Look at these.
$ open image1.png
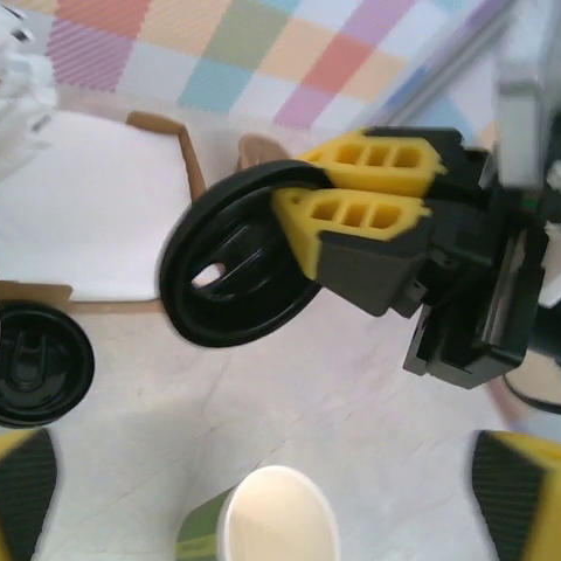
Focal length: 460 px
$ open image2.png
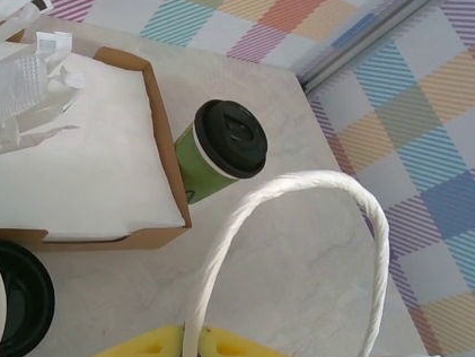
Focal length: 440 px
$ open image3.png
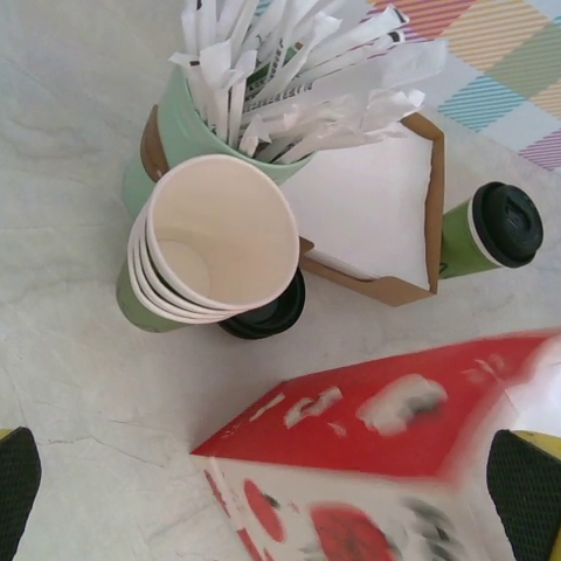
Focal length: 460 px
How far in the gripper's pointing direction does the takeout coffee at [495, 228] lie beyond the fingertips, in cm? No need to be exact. 34 centimeters
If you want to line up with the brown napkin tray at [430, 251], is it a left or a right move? right
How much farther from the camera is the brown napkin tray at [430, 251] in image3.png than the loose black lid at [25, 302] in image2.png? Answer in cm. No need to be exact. 14 centimeters
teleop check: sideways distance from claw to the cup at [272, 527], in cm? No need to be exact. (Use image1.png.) right 1 centimeter
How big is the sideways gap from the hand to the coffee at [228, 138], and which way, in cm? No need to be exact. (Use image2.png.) right 4 centimeters
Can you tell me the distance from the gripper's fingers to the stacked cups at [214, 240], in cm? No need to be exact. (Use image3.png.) 25 centimeters
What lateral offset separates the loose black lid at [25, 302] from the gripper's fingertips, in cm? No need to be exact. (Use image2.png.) left 13 centimeters
